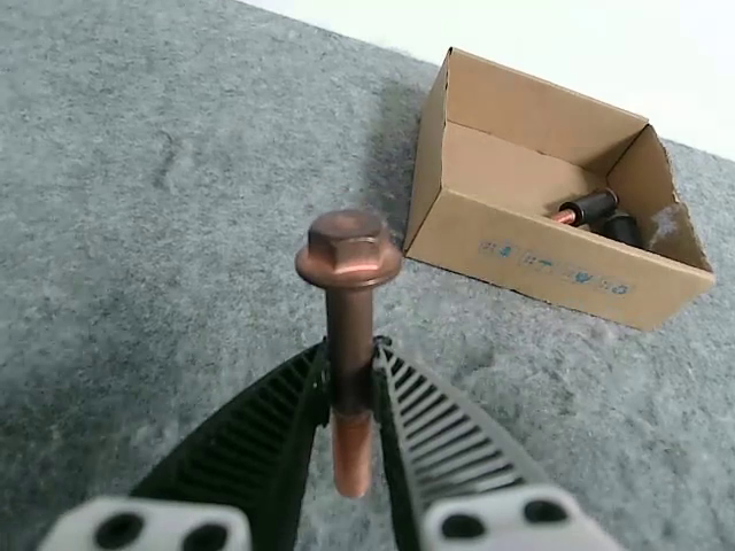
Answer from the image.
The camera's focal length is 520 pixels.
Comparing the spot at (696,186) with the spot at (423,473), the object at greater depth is the spot at (696,186).
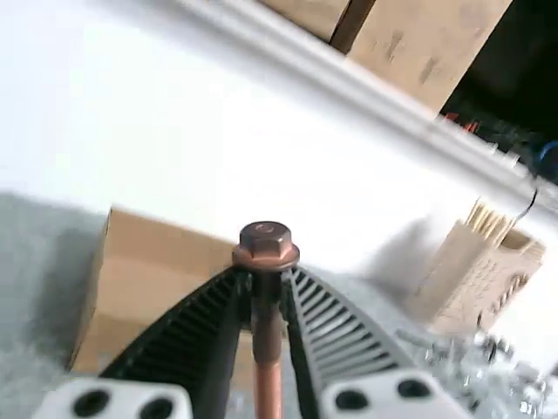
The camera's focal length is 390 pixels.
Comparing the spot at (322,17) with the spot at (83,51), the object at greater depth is the spot at (322,17).
